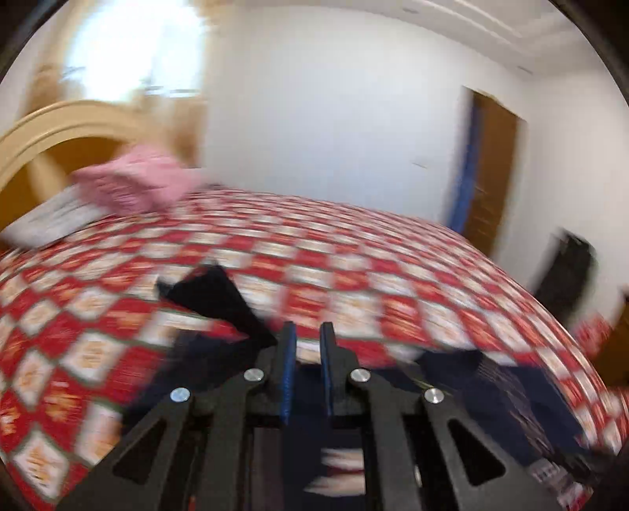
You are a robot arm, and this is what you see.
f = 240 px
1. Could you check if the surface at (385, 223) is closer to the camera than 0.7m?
No.
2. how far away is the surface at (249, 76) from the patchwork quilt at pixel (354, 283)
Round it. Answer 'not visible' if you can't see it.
2.2m.
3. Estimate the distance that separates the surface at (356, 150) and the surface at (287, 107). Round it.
0.7m.
